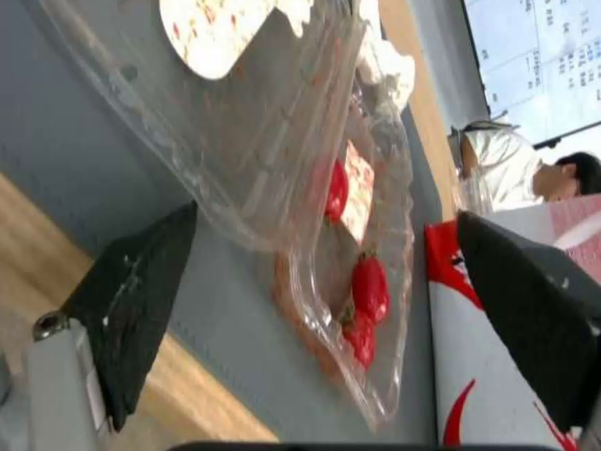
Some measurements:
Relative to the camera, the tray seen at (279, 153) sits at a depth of 18.3 cm.
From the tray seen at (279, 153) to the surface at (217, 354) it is 8.8 cm.
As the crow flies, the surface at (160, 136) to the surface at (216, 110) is 3.3 cm.
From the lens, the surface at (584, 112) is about 256.2 cm away.
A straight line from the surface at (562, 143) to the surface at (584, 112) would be 21.7 cm long.
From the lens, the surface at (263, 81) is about 18.2 cm away.
